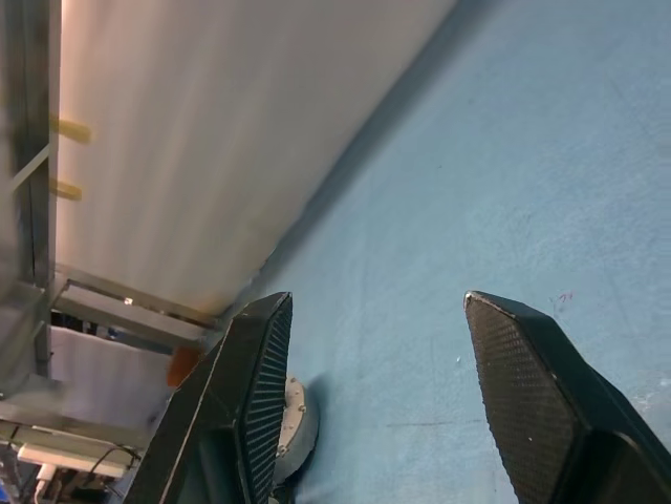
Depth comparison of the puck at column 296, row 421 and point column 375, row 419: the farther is the puck at column 296, row 421.
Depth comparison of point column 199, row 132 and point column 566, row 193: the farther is point column 199, row 132.
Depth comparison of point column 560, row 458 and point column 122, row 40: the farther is point column 122, row 40.
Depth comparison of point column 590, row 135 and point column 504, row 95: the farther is point column 504, row 95.
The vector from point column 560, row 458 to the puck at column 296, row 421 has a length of 30 centimeters.
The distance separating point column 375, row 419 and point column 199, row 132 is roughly 54 centimeters.
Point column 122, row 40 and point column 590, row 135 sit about 59 centimeters from each other.
